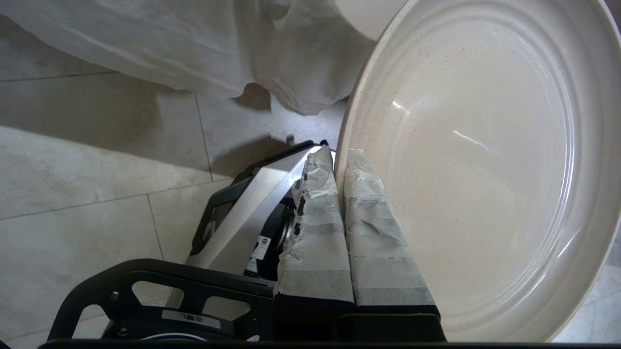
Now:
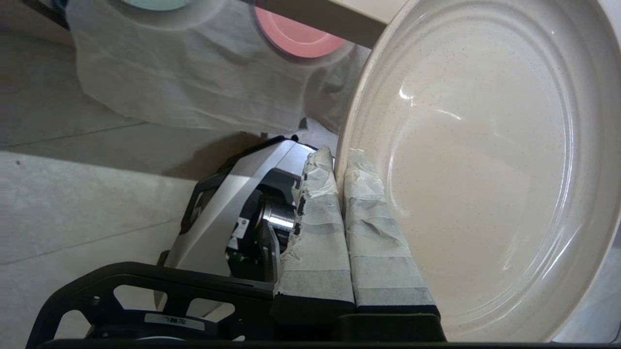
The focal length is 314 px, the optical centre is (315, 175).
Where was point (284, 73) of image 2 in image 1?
out of view
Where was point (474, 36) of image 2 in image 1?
moved
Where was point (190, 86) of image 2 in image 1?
out of view
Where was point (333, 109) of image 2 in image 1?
[278, 52]
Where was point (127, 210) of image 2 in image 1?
[41, 185]
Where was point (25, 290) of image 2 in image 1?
out of view
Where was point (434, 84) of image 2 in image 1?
moved
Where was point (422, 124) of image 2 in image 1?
moved
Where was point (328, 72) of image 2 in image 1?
out of view
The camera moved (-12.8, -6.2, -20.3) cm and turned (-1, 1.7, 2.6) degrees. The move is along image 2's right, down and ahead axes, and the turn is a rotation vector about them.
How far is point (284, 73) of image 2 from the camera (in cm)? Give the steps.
Same point in image 1: out of view, so can't triangulate
Estimated depth ≈ 59.2 cm
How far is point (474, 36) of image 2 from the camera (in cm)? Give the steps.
Same point in image 1: it moved, so can't triangulate
Estimated depth ≈ 16.4 cm
